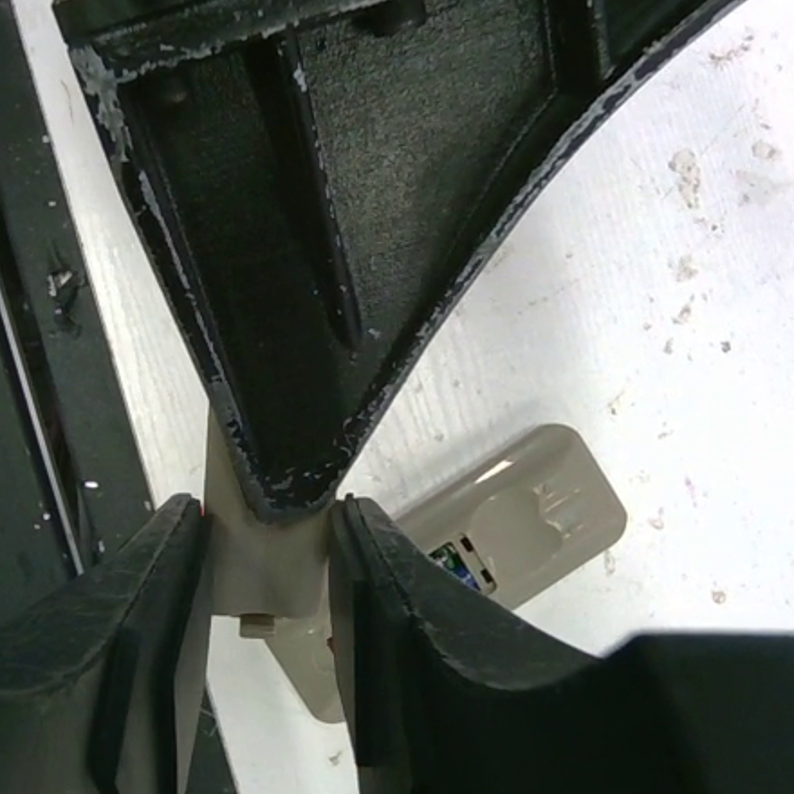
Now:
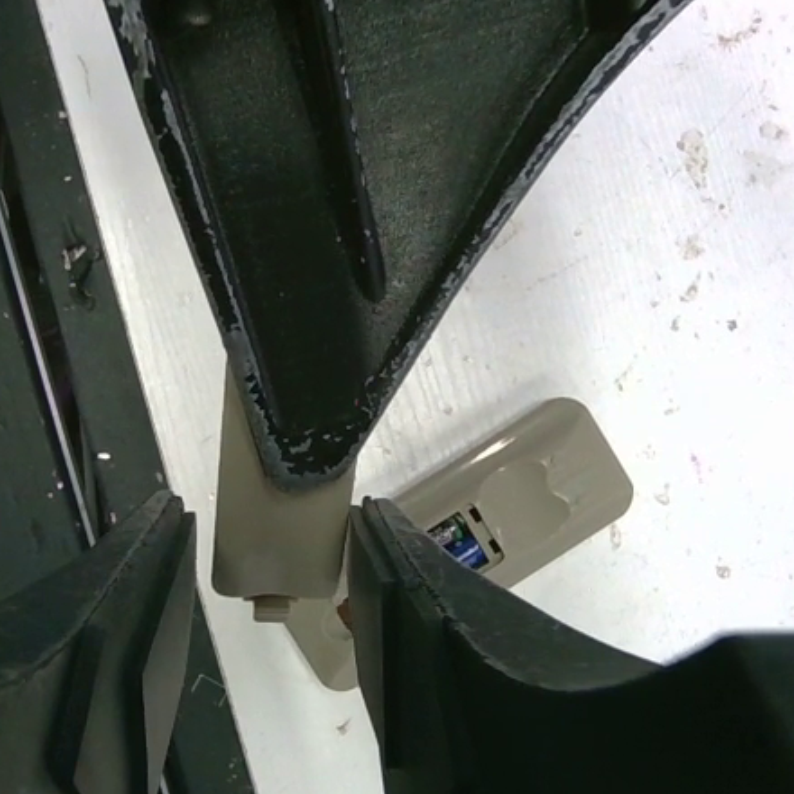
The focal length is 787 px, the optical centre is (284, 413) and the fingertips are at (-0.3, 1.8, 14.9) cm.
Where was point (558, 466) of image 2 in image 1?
[550, 493]
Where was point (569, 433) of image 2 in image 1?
[561, 460]
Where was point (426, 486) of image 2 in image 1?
[418, 514]
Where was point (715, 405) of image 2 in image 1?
[709, 428]
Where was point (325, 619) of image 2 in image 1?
[315, 652]
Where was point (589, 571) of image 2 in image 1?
[583, 597]
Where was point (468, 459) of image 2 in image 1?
[459, 486]
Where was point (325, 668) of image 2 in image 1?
[316, 701]
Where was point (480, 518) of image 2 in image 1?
[472, 548]
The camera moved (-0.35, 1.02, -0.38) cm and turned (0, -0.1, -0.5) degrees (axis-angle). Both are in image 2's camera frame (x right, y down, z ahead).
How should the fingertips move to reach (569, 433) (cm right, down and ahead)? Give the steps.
Same point in image 1: (561, 460)
Lens distortion: small
With the camera's turn undone = (561, 460) rotated by (0, 0.1, 0.5) degrees = (562, 462)
Shift in y = 462 - 433 = 29 px
Pixels from centre = 462 - 413 = 49 px
Depth = (focal length * move down - pixels from centre * move ahead) / shift = (787 * 1.02 - 49 * (-0.38)) / 29 = (802.74 - (-18.62)) / 29 = 821.36 / 29 = 28.3 cm
Right of the camera = (x - centre x) * depth / focal length = (569 - 284) * 28.3 / 787 = 10.2 cm
Down from the camera = (y - centre y) * depth / focal length = (433 - 413) * 28.3 / 787 = 0.7 cm
Offset = (right, down, depth) - fingertips = (10.2, 0.7, 28.3) - (-0.3, 1.8, 14.9) = (10.5, -1.1, 13.4) cm
Would closing now pinch that exact spot? no
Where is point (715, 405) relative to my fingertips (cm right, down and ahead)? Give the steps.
Same point in image 1: (709, 428)
Lens distortion: small
With the camera's turn undone = (709, 428) rotated by (0, 0.1, 0.5) degrees = (711, 432)
Shift in y = 432 - 405 = 27 px
Pixels from centre = 432 - 413 = 19 px
Depth = (focal length * move down - pixels from centre * move ahead) / shift = (787 * 1.02 - 19 * (-0.38)) / 27 = (802.74 - (-7.22)) / 27 = 809.96 / 27 = 30.0 cm
Right of the camera ≈ 16.6 cm
Down from the camera ≈ -0.3 cm
Offset = (right, down, depth) - fingertips = (16.6, -0.3, 30.0) - (-0.3, 1.8, 14.9) = (16.9, -2.1, 15.1) cm
Would closing now pinch that exact spot? no
